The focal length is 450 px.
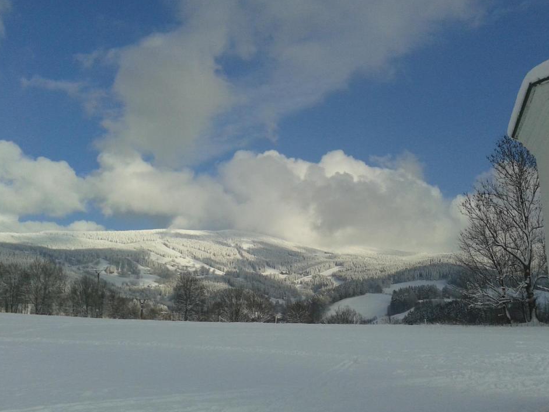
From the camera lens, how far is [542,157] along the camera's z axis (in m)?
6.80

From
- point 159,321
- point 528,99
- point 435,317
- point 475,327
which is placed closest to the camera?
point 528,99

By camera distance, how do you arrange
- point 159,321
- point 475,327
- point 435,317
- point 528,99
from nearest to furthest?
1. point 528,99
2. point 475,327
3. point 159,321
4. point 435,317

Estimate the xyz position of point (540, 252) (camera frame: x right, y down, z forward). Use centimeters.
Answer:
(1632, 284, 2819)

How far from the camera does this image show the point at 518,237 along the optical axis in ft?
93.0

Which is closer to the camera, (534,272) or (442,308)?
(534,272)

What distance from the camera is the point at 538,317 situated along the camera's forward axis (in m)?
30.2

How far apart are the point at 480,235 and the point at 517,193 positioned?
3.47m

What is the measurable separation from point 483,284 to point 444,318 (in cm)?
2625

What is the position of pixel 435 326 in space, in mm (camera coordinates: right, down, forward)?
(10655, 7995, 30150)

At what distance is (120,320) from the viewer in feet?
118

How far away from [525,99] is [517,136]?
0.94 meters

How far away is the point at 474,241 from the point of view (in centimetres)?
3008

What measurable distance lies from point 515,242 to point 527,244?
2.18 feet

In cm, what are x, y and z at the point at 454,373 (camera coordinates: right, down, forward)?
(497, 465, 1265)

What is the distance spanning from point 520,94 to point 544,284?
28079 millimetres

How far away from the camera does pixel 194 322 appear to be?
34.9m

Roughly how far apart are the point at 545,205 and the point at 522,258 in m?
24.2

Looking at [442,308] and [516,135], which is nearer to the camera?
[516,135]

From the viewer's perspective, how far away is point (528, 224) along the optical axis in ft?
92.1

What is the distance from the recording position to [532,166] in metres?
28.6

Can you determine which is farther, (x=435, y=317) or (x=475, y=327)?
(x=435, y=317)

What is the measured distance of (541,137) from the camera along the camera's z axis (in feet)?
21.4
